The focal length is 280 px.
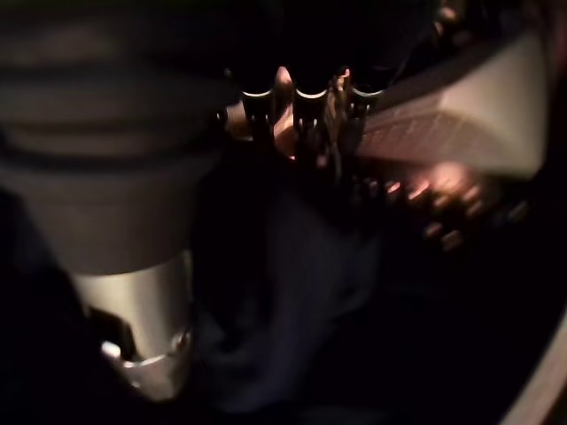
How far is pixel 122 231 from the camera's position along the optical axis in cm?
6.5

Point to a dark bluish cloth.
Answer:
(292, 292)

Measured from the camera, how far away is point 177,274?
0.081m

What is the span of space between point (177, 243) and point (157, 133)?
31 mm

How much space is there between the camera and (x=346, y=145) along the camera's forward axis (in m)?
0.132

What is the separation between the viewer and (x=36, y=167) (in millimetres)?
54

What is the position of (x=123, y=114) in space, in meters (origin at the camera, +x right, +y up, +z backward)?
(-0.026, 0.020, -0.049)

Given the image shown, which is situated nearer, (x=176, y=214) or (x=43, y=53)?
(x=43, y=53)

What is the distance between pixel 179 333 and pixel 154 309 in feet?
0.049

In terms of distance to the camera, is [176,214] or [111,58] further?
[176,214]

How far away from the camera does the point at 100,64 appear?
44 millimetres

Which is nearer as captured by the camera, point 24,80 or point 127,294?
point 24,80

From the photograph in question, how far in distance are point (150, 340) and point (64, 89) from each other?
6.9cm

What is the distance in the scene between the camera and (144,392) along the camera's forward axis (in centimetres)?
9.5

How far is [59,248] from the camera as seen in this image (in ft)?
0.221

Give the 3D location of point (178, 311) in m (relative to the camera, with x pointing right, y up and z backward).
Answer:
(-0.028, -0.026, -0.086)

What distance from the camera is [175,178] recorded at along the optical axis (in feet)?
0.202
